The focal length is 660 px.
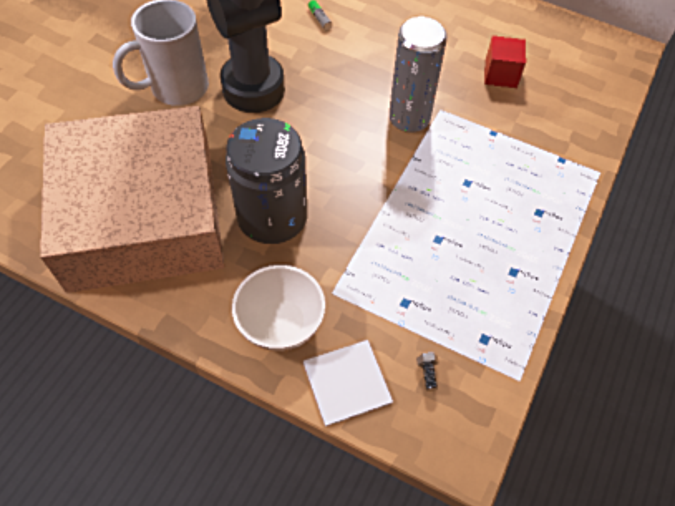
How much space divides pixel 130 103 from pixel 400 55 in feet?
1.123

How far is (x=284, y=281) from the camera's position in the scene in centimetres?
67.4

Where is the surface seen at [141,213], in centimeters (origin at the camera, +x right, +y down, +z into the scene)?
(-19.1, -3.9, 65.0)

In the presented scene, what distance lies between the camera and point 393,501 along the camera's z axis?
131.4 cm

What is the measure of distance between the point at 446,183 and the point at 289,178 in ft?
0.724

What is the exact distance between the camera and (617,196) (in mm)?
1727

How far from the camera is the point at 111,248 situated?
63.2 cm

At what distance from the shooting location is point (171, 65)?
0.769 m

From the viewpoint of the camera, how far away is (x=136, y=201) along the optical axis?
0.658 meters

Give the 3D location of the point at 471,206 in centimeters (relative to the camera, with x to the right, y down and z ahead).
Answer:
(15.5, -5.3, 75.2)

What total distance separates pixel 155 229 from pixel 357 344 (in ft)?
0.744

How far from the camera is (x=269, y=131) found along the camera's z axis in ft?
2.108

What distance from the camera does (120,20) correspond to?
90.1cm

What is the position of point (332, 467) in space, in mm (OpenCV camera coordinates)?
(-10, 442, 1348)

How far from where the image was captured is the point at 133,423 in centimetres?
138.9
